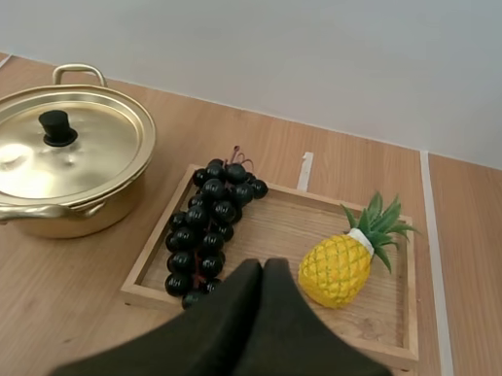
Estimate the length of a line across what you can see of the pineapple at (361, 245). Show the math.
Real size ≈ 12.7 cm
Opposite edges: (319, 303), (397, 197)
Size in the image = √((397 - 319)² + (303 - 197)²) = 132 px
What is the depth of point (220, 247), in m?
0.344
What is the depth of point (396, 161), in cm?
53.5
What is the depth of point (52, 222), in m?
0.335
